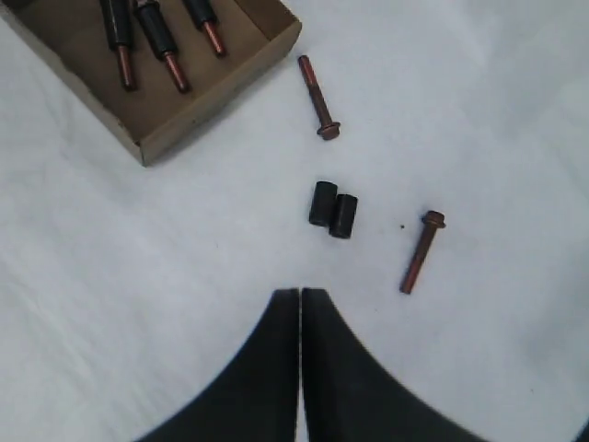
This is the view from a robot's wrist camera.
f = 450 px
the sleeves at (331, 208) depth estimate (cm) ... 35
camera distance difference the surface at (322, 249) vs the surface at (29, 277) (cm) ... 6
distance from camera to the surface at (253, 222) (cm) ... 35
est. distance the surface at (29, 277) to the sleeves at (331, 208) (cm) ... 21
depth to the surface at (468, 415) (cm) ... 37
